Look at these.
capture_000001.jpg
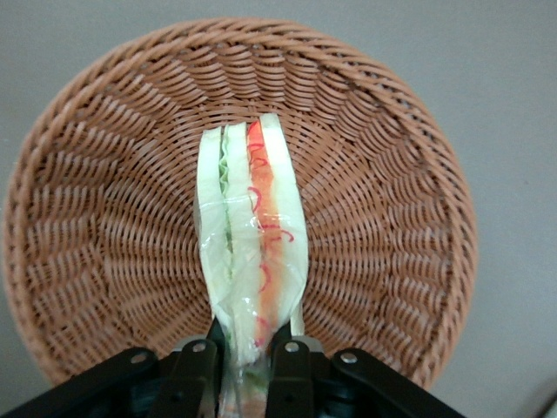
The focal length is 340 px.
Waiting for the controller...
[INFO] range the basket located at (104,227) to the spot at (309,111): 171 millimetres.
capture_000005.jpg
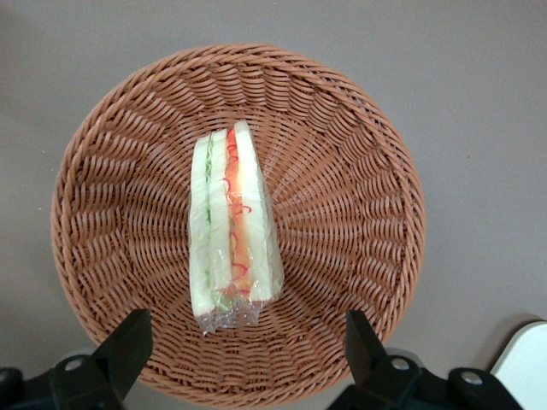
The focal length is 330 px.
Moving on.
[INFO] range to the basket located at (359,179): 295 millimetres.
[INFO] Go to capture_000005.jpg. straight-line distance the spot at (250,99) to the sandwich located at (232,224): 129 millimetres.
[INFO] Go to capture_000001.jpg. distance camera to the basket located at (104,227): 248 millimetres.
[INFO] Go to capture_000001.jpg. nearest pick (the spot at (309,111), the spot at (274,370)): The spot at (274,370).
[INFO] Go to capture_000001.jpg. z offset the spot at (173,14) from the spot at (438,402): 148 millimetres.
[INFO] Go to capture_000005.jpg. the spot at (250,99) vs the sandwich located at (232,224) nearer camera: The sandwich located at (232,224).
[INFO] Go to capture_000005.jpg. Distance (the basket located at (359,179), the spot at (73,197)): 236 millimetres.
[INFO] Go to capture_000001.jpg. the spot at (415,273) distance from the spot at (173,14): 250 millimetres.
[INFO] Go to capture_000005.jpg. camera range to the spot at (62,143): 301 millimetres.
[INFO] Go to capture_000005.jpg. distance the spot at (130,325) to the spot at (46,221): 243 millimetres.
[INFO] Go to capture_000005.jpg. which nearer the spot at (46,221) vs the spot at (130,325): The spot at (130,325).
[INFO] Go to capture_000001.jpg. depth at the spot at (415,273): 234 millimetres.
